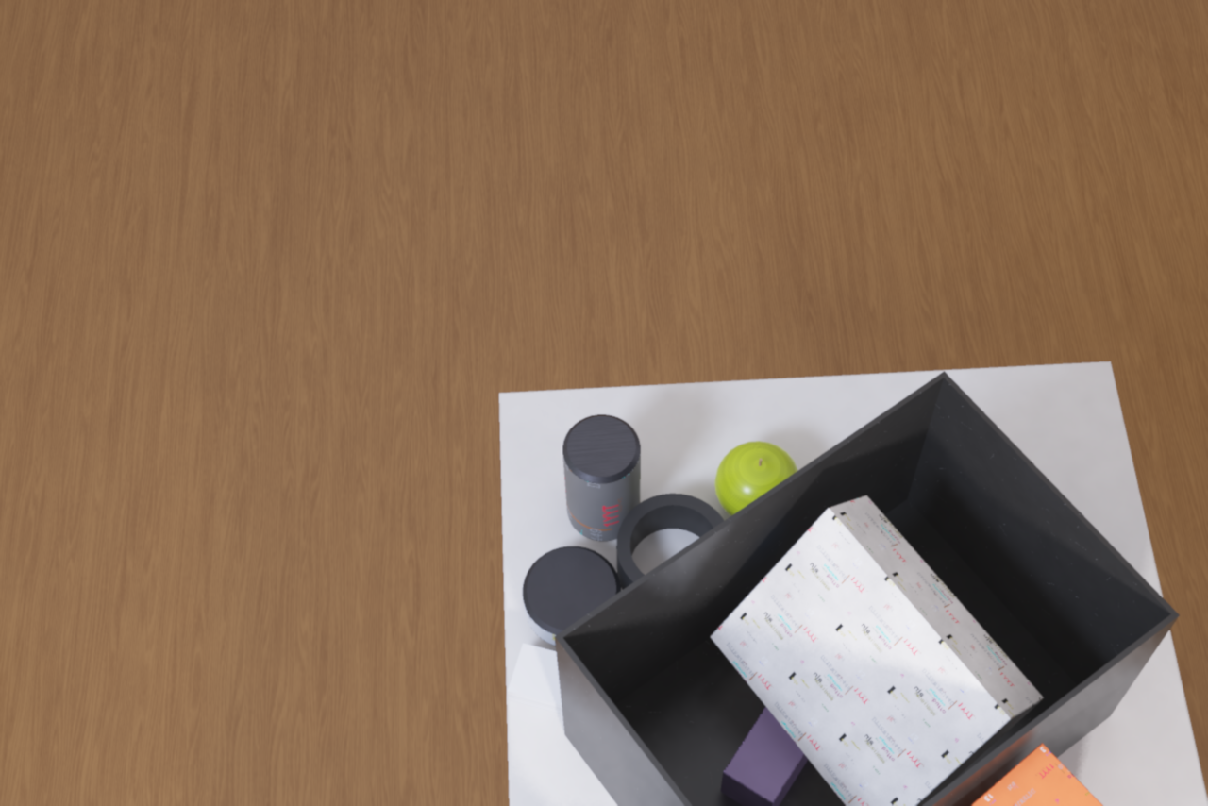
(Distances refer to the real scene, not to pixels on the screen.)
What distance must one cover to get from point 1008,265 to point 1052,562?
1219mm

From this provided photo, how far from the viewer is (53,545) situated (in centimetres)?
238.4

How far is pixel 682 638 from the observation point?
1.49 metres

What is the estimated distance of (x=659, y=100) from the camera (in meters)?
2.74

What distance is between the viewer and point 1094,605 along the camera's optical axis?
1.41 meters

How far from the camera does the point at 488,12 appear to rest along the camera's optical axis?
9.291 ft

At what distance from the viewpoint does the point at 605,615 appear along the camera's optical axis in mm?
1334

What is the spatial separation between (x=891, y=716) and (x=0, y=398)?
62.10 inches

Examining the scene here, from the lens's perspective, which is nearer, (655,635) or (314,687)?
(655,635)

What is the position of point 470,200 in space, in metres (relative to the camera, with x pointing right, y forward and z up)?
(-0.199, 2.652, 0.301)

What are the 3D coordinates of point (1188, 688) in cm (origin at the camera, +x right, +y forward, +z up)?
(74.2, 226.2, -36.2)

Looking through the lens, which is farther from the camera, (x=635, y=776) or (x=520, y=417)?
(x=520, y=417)

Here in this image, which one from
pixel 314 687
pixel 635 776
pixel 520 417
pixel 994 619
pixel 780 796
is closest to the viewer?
pixel 635 776

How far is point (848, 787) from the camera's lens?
1.39 metres

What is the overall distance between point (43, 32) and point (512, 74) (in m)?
0.75

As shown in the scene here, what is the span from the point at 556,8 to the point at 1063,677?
1.64 metres

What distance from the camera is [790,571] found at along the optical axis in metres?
1.40
